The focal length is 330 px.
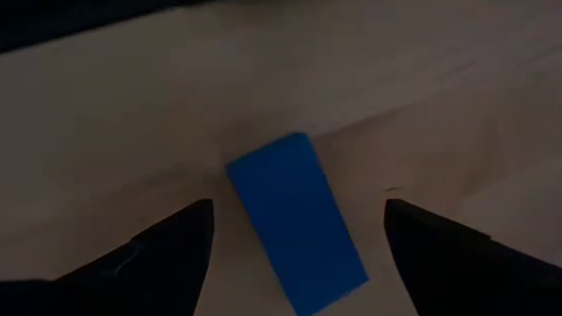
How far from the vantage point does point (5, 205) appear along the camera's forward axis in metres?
0.103

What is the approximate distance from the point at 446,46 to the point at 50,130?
153mm

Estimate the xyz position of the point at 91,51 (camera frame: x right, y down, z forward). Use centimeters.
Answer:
(-6.3, -3.5, 10.5)

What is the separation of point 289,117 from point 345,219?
4.7 cm

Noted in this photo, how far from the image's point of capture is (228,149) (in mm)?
119

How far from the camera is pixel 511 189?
0.151 metres

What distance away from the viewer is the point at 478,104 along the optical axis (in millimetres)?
143

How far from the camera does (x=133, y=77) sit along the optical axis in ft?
0.359

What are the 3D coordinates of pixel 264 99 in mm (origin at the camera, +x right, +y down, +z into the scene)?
(-6, -22, 121)

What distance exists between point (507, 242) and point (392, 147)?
7.5cm

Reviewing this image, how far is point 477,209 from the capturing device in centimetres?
14.8

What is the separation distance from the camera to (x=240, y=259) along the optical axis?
4.86 inches

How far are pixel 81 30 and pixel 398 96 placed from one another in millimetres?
119

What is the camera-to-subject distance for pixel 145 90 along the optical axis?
111 millimetres

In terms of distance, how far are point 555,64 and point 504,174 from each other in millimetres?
56

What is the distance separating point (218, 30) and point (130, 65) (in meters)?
0.033

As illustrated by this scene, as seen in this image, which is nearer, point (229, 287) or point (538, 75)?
point (229, 287)

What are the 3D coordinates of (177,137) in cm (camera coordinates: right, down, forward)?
(-3.7, -0.7, 11.4)

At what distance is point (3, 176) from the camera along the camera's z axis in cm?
10.2

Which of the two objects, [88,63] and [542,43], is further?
[542,43]

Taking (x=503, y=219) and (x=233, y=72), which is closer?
(x=233, y=72)
